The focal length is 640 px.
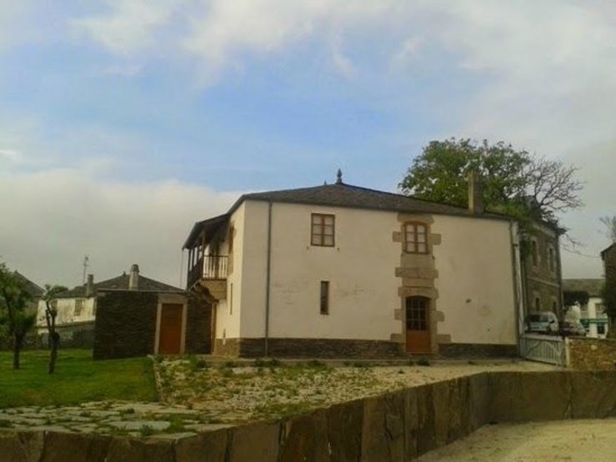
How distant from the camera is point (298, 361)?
2198cm

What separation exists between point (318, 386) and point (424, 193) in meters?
23.6

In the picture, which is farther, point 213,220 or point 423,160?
point 423,160

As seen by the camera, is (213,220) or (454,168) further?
(454,168)

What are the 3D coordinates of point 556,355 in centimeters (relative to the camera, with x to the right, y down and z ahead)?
(868, 435, 2237)

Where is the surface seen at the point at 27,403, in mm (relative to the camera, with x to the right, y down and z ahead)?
(-5296, 3246, 12081)

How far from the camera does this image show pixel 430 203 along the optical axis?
27.6 m

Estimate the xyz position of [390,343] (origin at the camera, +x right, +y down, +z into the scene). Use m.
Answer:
(3.16, 4.33, 24.54)

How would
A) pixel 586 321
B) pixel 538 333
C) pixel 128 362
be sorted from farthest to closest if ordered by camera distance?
pixel 586 321 → pixel 538 333 → pixel 128 362

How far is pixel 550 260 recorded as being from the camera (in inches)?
1621

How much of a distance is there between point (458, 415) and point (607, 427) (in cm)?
255

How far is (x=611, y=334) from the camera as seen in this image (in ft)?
99.8

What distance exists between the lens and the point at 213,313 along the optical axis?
97.9 feet

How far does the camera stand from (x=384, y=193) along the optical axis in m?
28.3

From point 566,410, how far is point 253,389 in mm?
7096

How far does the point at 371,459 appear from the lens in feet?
24.9

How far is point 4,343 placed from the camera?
3929 centimetres

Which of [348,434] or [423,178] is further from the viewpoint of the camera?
[423,178]

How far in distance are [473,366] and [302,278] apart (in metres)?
6.91

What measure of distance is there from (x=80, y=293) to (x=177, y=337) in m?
33.8

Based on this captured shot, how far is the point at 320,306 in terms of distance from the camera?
24.0 m

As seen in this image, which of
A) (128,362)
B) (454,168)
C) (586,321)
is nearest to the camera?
(128,362)

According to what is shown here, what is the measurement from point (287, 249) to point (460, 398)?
14.2 metres
